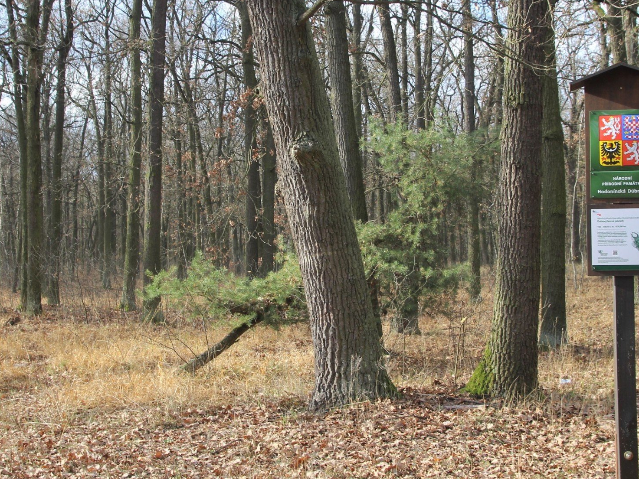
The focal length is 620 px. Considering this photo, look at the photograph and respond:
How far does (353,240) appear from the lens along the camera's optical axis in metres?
6.36

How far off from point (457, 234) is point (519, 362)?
34.3 ft

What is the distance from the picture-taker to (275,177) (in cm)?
1683

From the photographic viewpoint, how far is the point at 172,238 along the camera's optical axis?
27102 millimetres

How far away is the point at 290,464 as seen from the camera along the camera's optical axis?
16.7 ft

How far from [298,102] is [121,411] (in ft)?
13.2

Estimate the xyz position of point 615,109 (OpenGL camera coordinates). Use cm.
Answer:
(184, 81, -383)

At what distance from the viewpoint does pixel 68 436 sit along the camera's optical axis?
247 inches

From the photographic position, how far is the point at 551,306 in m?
9.91

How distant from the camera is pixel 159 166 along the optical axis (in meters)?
14.1

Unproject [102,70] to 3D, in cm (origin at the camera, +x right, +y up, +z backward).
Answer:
(-715, 557, -2011)

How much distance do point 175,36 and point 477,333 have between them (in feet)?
54.8

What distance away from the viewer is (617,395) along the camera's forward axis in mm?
3847

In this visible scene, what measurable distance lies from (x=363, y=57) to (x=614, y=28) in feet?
50.8

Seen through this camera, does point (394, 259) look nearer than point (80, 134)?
Yes

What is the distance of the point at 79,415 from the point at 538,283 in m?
5.21

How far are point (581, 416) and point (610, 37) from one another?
8887 millimetres

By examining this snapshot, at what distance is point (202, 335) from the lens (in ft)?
40.0

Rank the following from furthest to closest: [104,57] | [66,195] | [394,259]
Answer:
[66,195] → [104,57] → [394,259]

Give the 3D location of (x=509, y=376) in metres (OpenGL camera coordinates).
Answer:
(1.95, -1.41, -6.48)

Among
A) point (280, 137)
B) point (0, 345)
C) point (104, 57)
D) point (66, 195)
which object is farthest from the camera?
point (66, 195)

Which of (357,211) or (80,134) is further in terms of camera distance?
(80,134)

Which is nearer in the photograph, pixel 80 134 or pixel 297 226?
pixel 297 226
